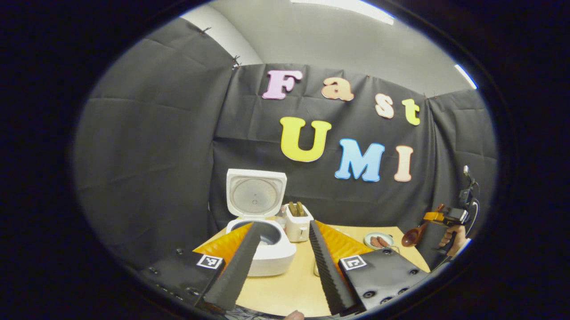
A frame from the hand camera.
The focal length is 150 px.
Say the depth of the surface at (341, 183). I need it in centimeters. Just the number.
100.9
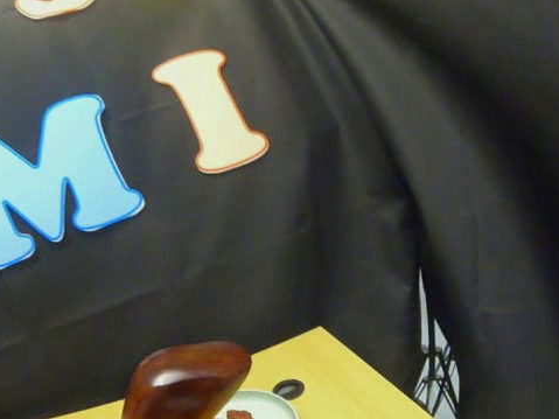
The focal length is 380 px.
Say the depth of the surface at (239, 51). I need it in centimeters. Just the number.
76.4
